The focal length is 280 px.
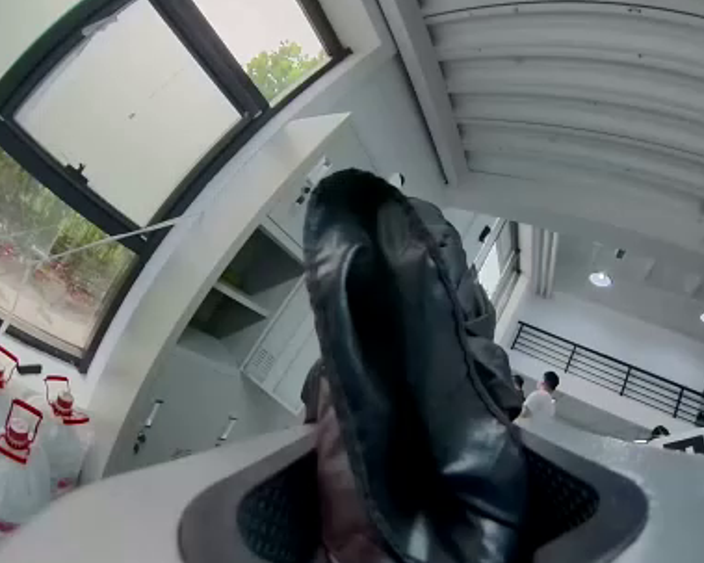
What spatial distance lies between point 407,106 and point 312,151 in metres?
1.106

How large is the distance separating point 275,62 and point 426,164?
3.838 feet

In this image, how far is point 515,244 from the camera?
5.281 m

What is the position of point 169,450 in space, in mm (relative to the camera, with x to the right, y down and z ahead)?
(-604, 526, 771)

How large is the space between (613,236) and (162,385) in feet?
7.490

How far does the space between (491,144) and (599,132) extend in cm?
74.6

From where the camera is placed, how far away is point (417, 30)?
1228 mm

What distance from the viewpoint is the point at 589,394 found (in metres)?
4.701

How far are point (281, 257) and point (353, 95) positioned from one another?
36.09 inches

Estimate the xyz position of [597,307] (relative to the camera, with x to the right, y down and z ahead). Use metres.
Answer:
(5.890, 0.627, 5.179)

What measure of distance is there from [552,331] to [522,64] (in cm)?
651.3

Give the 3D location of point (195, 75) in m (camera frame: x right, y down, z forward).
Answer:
(-0.725, -0.897, 1.046)

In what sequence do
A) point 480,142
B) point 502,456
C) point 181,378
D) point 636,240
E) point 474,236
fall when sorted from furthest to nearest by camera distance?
point 474,236
point 480,142
point 636,240
point 181,378
point 502,456

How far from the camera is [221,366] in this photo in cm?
84.3

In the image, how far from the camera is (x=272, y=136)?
3.710ft

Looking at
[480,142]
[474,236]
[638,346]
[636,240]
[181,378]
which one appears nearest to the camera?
[181,378]

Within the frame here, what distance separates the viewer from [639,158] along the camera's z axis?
0.987 metres

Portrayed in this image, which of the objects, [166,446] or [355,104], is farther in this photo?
[355,104]

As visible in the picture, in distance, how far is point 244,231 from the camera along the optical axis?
777 millimetres

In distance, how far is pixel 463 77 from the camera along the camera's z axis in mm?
1422

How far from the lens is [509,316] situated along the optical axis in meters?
5.976

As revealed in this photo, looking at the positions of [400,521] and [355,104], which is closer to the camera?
[400,521]

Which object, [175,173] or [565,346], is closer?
[175,173]
